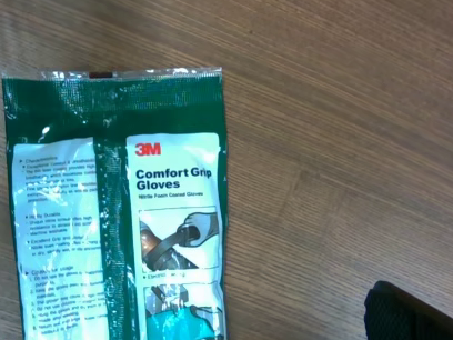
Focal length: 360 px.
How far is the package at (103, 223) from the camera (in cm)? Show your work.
True size ≈ 13.5 cm
Opposite edges: (12, 226), (227, 221)
Size in the image = √((227 − 12)² + (226 − 221)²) = 215 px
Distance from the camera = focal length × true size ÷ size in the image = 360 × 13.5 ÷ 215 = 22.6 cm
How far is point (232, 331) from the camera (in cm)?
24.7
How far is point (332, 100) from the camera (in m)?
0.27
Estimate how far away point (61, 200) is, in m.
0.22
